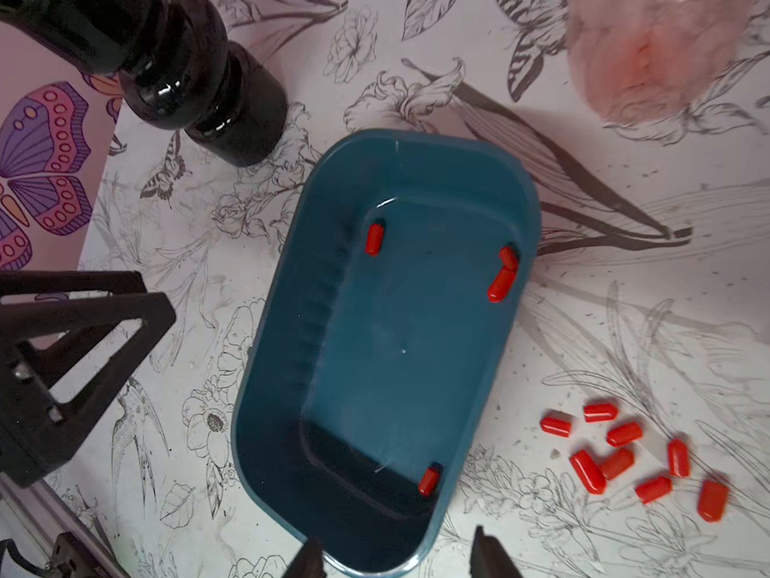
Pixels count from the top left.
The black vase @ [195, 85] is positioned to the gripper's left.
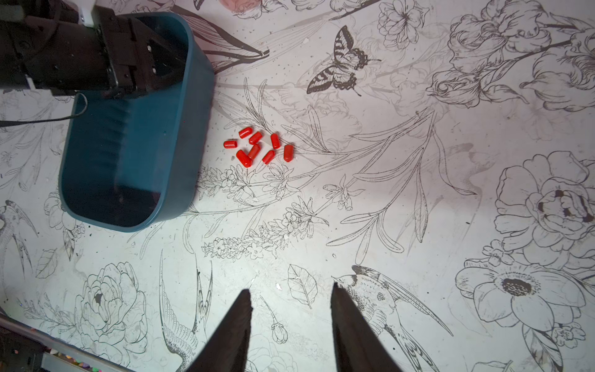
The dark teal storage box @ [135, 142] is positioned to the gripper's left.
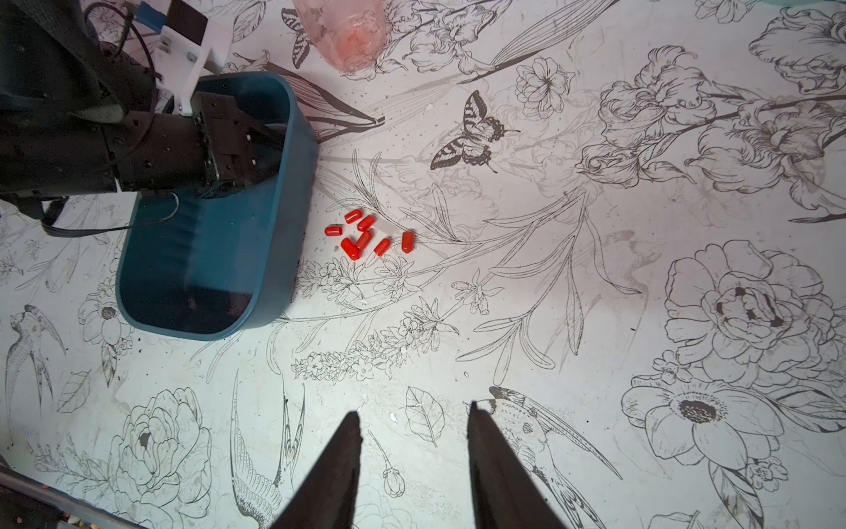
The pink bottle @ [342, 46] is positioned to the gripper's left.
